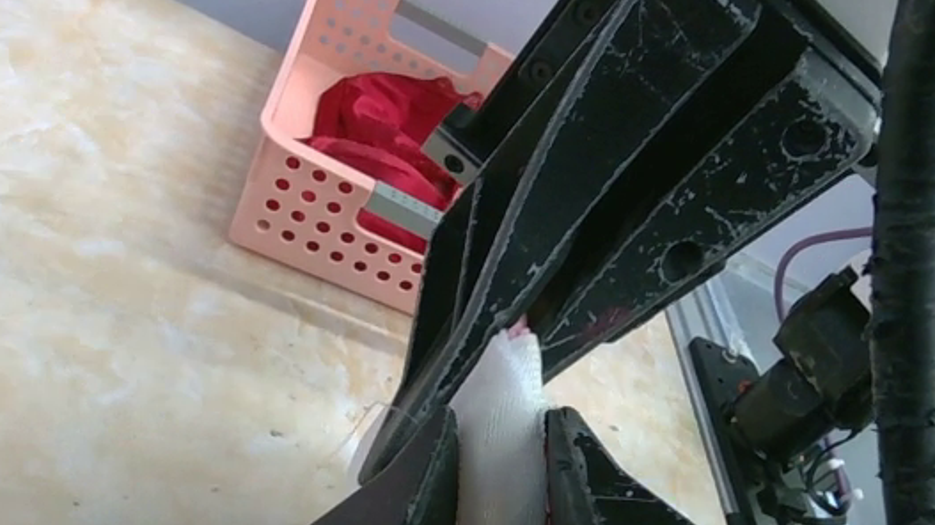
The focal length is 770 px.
The pink basket located at (306,194): still ahead of the fingertips after they advance 19cm in the direction they face?
1) Yes
2) No
1

Relative to the gripper, how far over to the left or right is the pink basket located at (306,194)?
1) right by 10.7cm
2) left by 10.7cm
2

